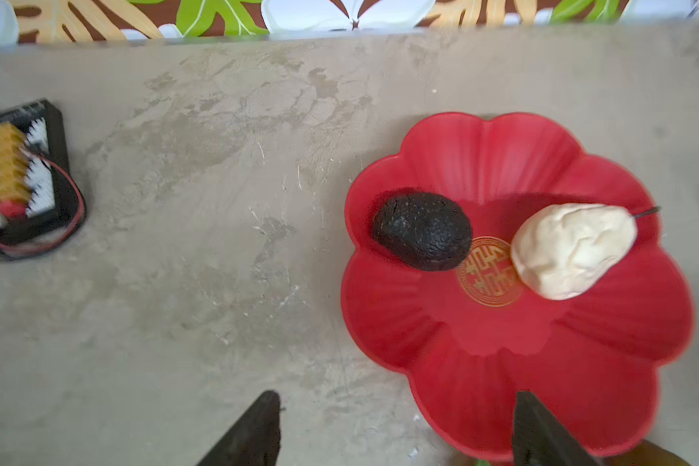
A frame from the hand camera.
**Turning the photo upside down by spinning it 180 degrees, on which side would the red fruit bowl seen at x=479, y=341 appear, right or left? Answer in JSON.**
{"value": "left"}

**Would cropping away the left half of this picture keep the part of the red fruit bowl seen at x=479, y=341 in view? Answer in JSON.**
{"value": "yes"}

